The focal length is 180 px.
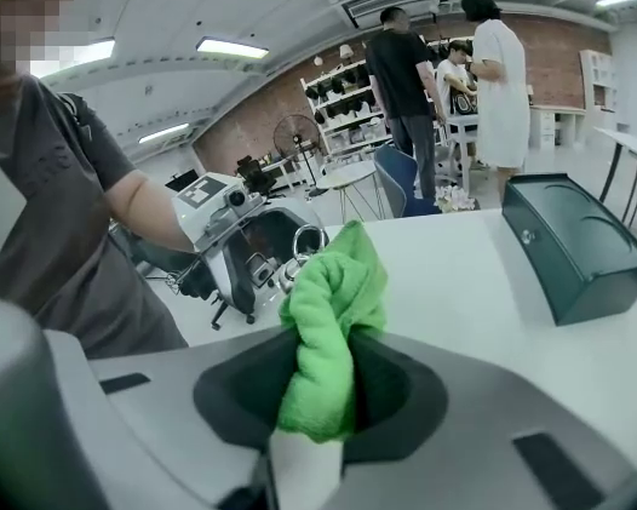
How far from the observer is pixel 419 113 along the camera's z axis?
3.198 ft

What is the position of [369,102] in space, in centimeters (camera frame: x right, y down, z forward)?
(81.2, -240.8, 227.6)

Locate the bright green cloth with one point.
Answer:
(326, 333)

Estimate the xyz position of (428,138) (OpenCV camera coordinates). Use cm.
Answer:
(81.6, -85.1, 107.4)

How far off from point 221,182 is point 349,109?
10.884 feet

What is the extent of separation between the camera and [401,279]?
26.9 centimetres

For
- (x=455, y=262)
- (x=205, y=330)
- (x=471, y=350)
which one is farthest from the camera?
(x=205, y=330)

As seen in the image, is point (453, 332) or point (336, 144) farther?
point (336, 144)

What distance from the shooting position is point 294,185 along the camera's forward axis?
438.4 cm

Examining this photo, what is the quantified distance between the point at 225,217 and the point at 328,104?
3421mm

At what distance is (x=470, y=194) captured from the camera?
154.6cm

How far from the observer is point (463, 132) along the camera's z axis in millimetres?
1182

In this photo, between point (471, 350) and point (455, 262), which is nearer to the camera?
point (471, 350)

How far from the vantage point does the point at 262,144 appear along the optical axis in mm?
4081

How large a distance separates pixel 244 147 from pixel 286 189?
5.846 ft

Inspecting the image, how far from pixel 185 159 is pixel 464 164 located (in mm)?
6744

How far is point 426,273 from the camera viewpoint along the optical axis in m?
0.256

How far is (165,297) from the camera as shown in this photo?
2431 mm
